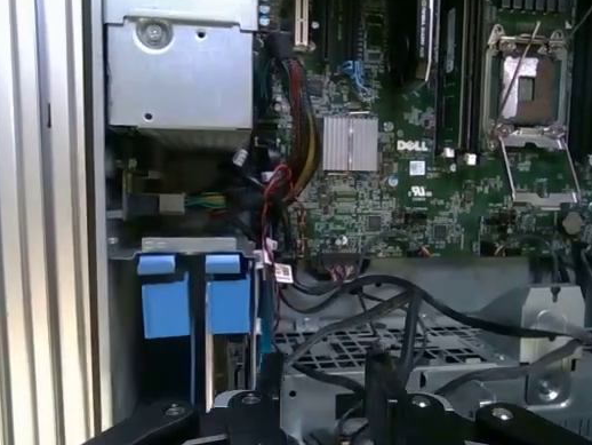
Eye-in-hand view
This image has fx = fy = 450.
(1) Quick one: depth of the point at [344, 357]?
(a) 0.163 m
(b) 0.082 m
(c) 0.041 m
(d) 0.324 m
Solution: (d)
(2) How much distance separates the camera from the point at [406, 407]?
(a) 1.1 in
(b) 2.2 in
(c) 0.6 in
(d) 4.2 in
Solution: (d)
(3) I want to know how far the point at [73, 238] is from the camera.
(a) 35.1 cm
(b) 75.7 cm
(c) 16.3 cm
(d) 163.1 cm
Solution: (a)
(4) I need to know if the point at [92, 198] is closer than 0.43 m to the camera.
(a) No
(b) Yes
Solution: (b)
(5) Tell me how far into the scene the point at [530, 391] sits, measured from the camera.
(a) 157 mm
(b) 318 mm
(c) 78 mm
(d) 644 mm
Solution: (b)
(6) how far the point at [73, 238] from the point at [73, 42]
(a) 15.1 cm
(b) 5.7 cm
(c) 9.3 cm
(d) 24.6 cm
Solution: (a)
